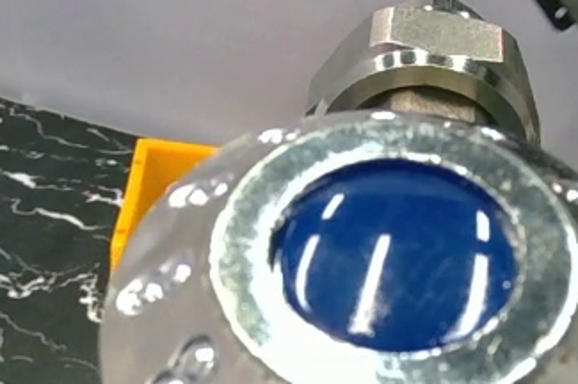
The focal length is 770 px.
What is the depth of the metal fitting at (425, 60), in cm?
13.2
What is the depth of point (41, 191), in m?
0.722
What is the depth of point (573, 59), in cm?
71.0
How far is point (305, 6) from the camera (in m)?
0.717
